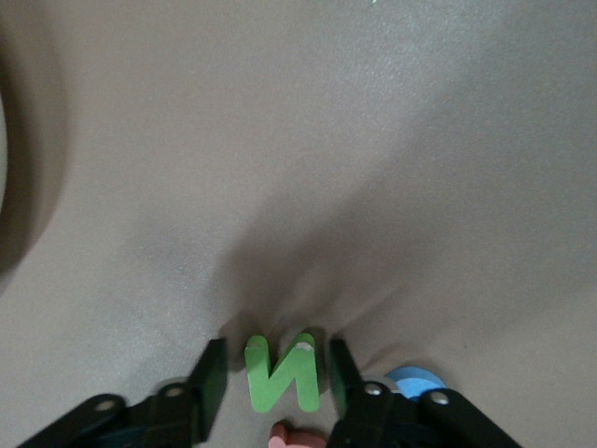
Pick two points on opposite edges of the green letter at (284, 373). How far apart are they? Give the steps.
True span ≈ 2.8 cm
Edge pixels: (248, 376), (315, 371)
Span in the image = √((315 - 248)² + (376 - 371)²) = 67 px
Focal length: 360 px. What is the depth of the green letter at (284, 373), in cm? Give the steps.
Distance = focal length · true span / span in the image = 360 · 2.8 / 67 = 15.0 cm
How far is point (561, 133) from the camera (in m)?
0.13
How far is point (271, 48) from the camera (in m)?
0.14
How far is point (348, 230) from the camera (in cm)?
14.4
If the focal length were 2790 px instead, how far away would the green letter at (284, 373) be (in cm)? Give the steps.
Distance = focal length · true span / span in the image = 2790 · 2.8 / 67 = 116.6 cm
